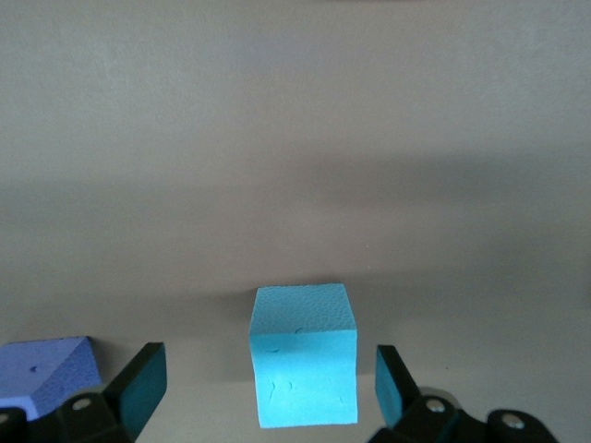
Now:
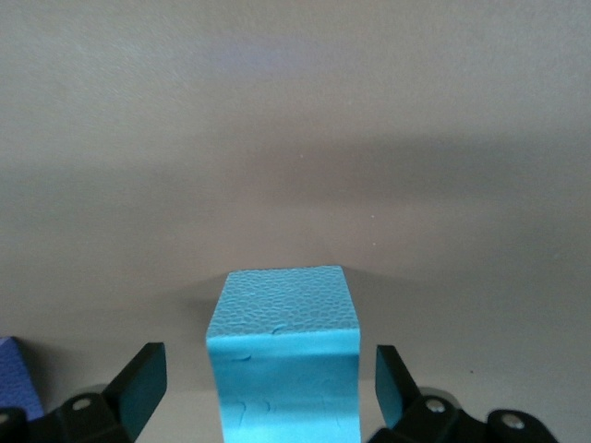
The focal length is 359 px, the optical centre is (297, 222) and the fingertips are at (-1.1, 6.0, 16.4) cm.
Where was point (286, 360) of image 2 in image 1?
[305, 352]
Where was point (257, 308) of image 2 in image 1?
[282, 315]
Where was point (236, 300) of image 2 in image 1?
[267, 309]
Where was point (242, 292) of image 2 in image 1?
[270, 303]
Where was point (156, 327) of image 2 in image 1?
[201, 327]
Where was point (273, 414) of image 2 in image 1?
[294, 392]
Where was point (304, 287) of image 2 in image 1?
[316, 299]
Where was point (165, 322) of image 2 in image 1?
[208, 324]
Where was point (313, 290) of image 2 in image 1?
[323, 302]
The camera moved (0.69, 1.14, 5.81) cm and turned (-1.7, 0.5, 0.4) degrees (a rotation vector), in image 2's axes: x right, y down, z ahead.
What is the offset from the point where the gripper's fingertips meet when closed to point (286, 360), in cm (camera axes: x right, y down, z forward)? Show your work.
Match in image 1: (305, 352)
Lens distortion: small
Corrected for the turn = (305, 352) rotated by (1.7, -0.5, -0.4) degrees = (303, 340)
Shift in y = 340 - 360 = -20 px
Pixels from centre = 340 - 222 = 118 px
Depth = (focal length · move down - pixels from centre · move ahead) / shift = (359 · 1.14 - 118 · 5.81) / (-20) = (409.26 - 685.58) / (-20) = -276.32 / (-20) = 13.8 cm
Right of the camera = (x - centre x) · depth / focal length = (286 - 297) · 13.8 / 359 = -0.4 cm
Down from the camera = (y - centre y) · depth / focal length = (360 - 222) · 13.8 / 359 = 5.3 cm
From the fingertips = (right, down, depth) - fingertips = (-0.4, 5.3, 13.8) - (-1.1, 6.0, 16.4) = (0.7, -0.7, -2.6) cm
Between the fingers? yes
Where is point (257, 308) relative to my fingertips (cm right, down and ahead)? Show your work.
Match in image 1: (282, 315)
Lens distortion: small
Corrected for the turn = (282, 315) rotated by (1.7, -0.5, -0.4) degrees = (280, 304)
Shift in x = 280 - 257 = 23 px
Pixels from centre = 280 - 297 = -17 px
Depth = (focal length · move right - pixels from centre · move ahead) / shift = (359 · 0.69 - (-17) · 5.81) / 23 = (247.71 - (-98.77)) / 23 = 346.48 / 23 = 15.1 cm
Right of the camera = (x - centre x) · depth / focal length = (257 - 297) · 15.1 / 359 = -1.7 cm
Down from the camera = (y - centre y) · depth / focal length = (308 - 222) · 15.1 / 359 = 3.6 cm
From the fingertips = (right, down, depth) - fingertips = (-1.7, 3.6, 15.1) - (-1.1, 6.0, 16.4) = (-0.6, -2.4, -1.3) cm
Between the fingers? no
